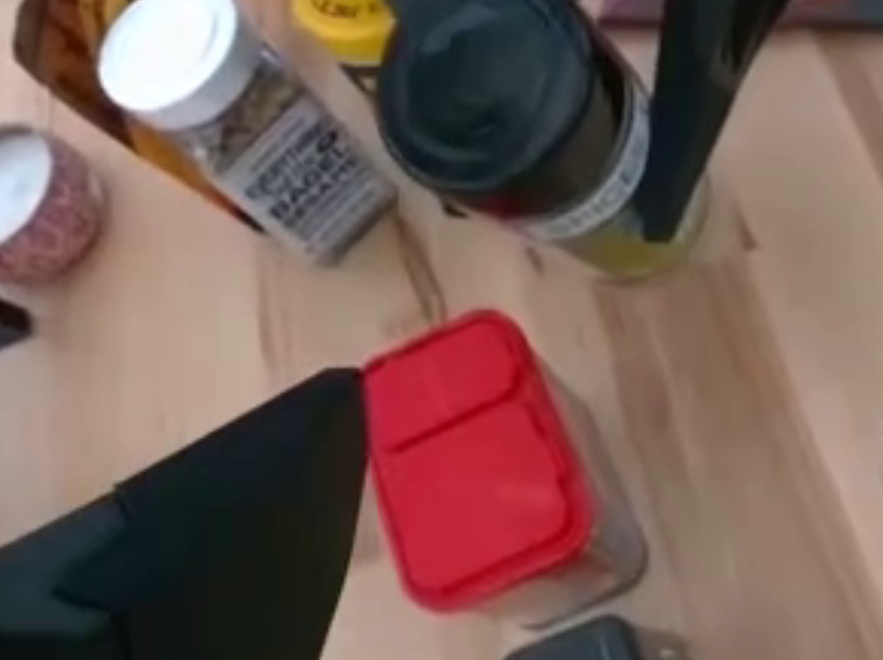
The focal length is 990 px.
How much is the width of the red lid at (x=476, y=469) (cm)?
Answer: 4.7 cm
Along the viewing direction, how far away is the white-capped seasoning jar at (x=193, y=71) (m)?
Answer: 0.273 m
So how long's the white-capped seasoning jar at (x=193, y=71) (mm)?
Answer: 111 mm
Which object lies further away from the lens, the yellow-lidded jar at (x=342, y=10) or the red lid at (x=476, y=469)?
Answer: The yellow-lidded jar
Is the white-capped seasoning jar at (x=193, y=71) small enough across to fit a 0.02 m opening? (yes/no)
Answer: No
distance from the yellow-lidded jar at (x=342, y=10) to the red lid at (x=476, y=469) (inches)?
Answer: 5.0 in
